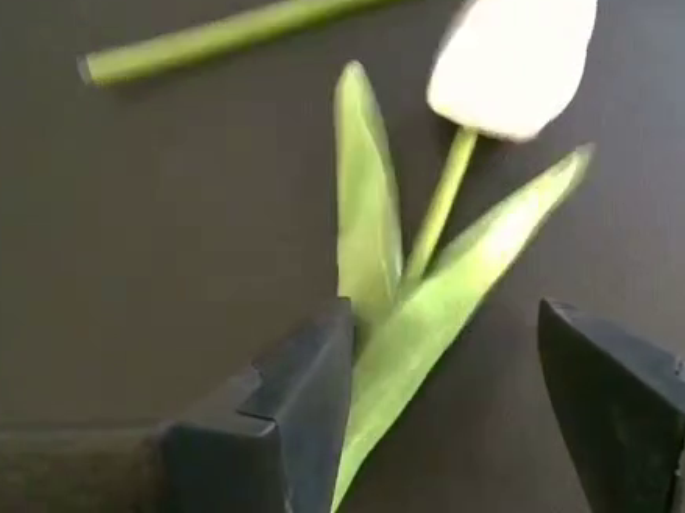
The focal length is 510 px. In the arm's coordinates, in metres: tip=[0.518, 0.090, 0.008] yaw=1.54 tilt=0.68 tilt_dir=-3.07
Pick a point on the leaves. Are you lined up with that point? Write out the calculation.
Leaves: at (425, 318)
Where the gripper would land if it went straight down: (458, 325)
Gap right in the picture ~ -0.008 m
Gap up in the picture ~ 0.001 m
Picture right, in the arm's axes = (cos(yaw), sin(yaw)) = (cos(1.54), sin(1.54)) = (0.031, 1.000)
Picture up, in the arm's axes = (-sin(yaw), cos(yaw)) = (-1.000, 0.031)
Move = gap right * picture right + gap up * picture up = -0.008 * (0.031, 1.000) + 0.001 * (-1.000, 0.031) = (-0.001, -0.008) m
New position = tip + move = (0.518, 0.090) + (-0.001, -0.008) = (0.517, 0.082) m
Length of the move = sqrt((-0.001)**2 + (-0.008)**2) = 0.008 m
Lined up (within 0.02 m)? 0.008 < 0.02, so yes
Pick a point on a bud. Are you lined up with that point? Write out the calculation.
Bud: at (518, 36)
Where the gripper would land if it went straight down: (458, 325)
Gap right in the picture ~ 0.014 m
Gap up in the picture ~ 0.060 m
Picture right, in the arm's axes = (cos(yaw), sin(yaw)) = (cos(1.54), sin(1.54)) = (0.031, 1.000)
Picture up, in the arm's axes = (-sin(yaw), cos(yaw)) = (-1.000, 0.031)
Move = gap right * picture right + gap up * picture up = 0.014 * (0.031, 1.000) + 0.060 * (-1.000, 0.031) = (-0.060, 0.016) m
New position = tip + move = (0.518, 0.090) + (-0.060, 0.016) = (0.458, 0.106) m
Length of the move = sqrt((-0.060)**2 + 0.016**2) = 0.062 m
Lined up (within 0.02 m)? 0.062 >= 0.02, so no
